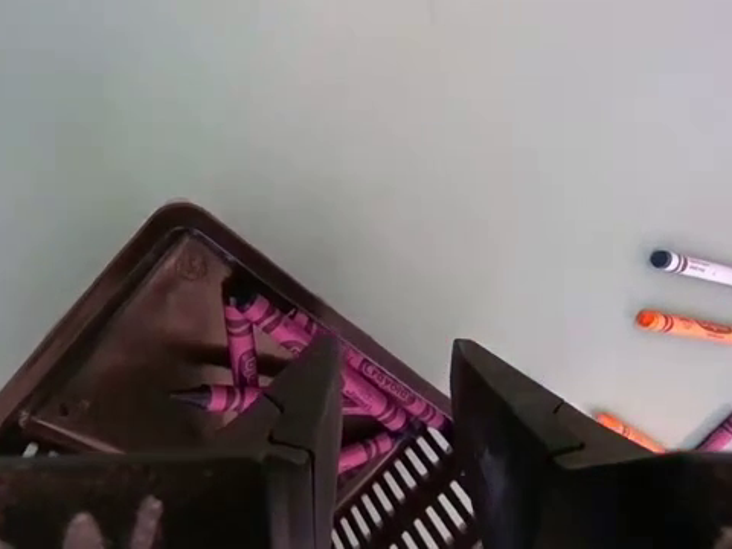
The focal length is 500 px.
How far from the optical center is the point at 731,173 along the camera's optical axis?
0.23 metres

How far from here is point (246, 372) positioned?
0.541ft

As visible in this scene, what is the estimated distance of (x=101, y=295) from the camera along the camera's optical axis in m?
0.10

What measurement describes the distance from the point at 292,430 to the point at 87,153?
11.6cm

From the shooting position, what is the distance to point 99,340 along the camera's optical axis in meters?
0.15

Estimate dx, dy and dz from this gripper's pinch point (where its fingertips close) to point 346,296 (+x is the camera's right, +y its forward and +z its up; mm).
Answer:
(-14, 74, 11)

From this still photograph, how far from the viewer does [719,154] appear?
0.737 feet

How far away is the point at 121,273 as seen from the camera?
0.328 ft

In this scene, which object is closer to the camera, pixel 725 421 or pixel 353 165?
pixel 353 165

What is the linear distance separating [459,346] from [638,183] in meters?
0.16

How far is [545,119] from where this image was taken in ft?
0.61

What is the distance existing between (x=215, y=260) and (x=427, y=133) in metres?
0.08

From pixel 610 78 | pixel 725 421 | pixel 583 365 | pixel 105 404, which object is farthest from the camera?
pixel 725 421

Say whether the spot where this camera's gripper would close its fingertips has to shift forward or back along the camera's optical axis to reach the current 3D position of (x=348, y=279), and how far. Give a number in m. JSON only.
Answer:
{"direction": "forward", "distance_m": 0.073}

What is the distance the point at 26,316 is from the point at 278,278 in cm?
9.4

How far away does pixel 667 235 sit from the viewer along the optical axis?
0.23 m

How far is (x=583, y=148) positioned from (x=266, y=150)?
0.411ft

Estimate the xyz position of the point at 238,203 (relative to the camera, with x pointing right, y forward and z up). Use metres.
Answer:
(-0.041, 0.159, 0.023)

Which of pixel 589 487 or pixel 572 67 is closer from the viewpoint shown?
pixel 589 487

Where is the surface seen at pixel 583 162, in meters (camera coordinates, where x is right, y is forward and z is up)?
(0.087, 0.201, 0.045)

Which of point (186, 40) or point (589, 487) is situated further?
point (186, 40)

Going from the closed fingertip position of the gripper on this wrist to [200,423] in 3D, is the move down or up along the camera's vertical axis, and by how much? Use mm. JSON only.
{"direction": "down", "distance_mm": 35}

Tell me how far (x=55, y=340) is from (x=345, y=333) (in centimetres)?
6.3

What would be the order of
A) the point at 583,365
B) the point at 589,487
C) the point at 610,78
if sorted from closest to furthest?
the point at 589,487
the point at 610,78
the point at 583,365

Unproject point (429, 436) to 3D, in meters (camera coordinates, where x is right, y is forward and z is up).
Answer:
(0.026, 0.204, -0.067)

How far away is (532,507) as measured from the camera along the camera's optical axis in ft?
0.23

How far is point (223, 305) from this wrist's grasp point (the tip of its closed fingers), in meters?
0.08
